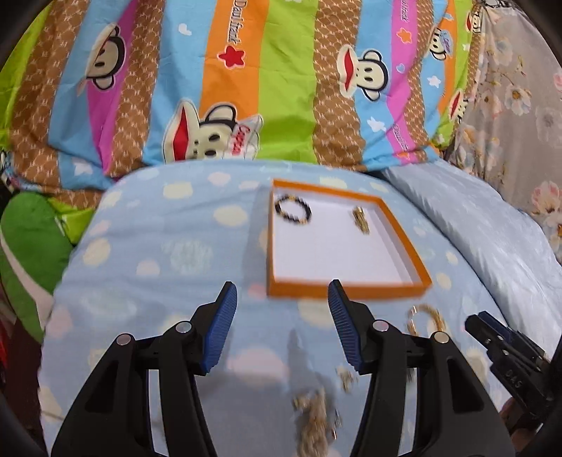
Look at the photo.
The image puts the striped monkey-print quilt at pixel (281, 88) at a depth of 440 mm.
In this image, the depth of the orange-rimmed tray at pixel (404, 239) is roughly 298 mm.
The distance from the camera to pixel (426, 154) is 667 mm.
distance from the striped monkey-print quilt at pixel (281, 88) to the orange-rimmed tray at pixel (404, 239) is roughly 424 mm
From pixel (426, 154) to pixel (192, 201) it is 822 mm.
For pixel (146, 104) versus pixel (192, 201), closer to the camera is pixel (192, 201).
